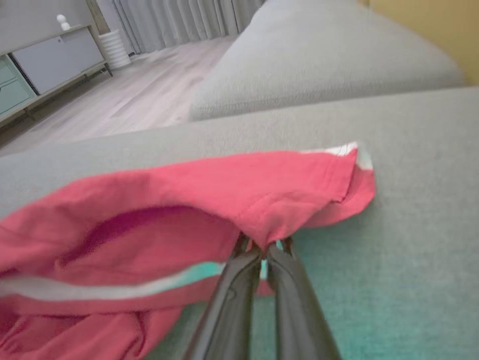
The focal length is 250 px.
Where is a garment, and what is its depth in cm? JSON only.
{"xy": [91, 266], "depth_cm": 13.5}
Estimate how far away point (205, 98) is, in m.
0.516
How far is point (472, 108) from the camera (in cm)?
24.2
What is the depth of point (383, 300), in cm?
12.1
